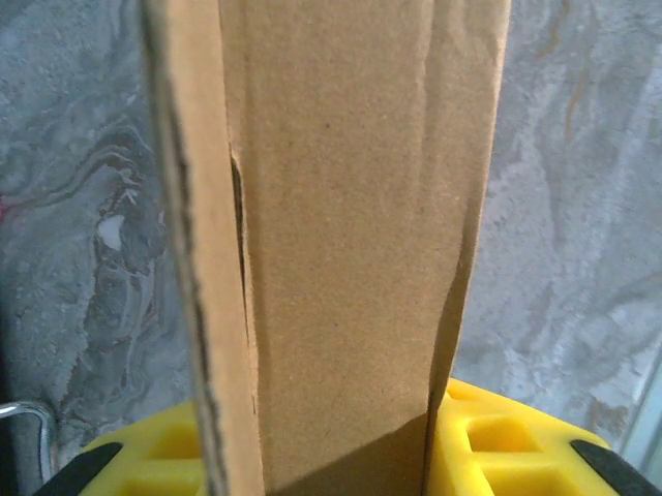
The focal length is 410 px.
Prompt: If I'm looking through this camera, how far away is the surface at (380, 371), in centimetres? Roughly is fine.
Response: Approximately 6 centimetres.

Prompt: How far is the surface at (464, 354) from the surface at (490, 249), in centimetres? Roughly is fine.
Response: Approximately 5 centimetres.

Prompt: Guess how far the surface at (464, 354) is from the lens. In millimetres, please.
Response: Approximately 202 millimetres.

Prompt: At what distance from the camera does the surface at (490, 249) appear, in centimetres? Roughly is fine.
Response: Approximately 19 centimetres.

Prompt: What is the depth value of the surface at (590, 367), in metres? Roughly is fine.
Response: Approximately 0.19 metres.

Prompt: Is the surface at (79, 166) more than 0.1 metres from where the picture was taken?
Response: Yes.

